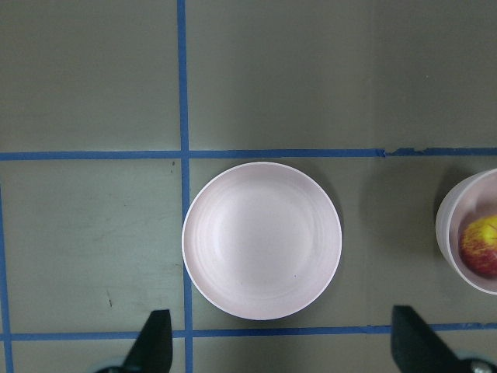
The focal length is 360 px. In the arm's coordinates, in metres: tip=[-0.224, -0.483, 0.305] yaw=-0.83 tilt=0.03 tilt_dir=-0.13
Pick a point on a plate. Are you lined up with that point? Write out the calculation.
Plate: pixel (262, 242)
Where the gripper would land: (254, 212)
Error right in the picture ≈ 0.010 m
Error up in the picture ≈ -0.041 m
Picture right, in the arm's axes = (cos(yaw), sin(yaw)) = (cos(-0.83), sin(-0.83)) = (0.675, -0.738)
Picture up, in the arm's axes = (-sin(yaw), cos(yaw)) = (0.738, 0.675)
Move = error right × picture right + error up × picture up = 0.010 × (0.675, -0.738) + (-0.041) × (0.738, 0.675) = (-0.024, -0.035) m
Target = tip + move = (-0.224, -0.483) + (-0.024, -0.035) = (-0.248, -0.518) m
Distance to move = √((-0.024)² + (-0.035)²) = 0.042 m
Lined up (within 0.02 m)? 0.042 ≥ 0.02, so no
